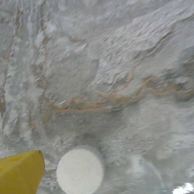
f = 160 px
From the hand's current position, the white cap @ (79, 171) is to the left.
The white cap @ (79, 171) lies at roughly 134 millimeters from the camera.
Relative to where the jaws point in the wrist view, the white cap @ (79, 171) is 42 millimeters down.
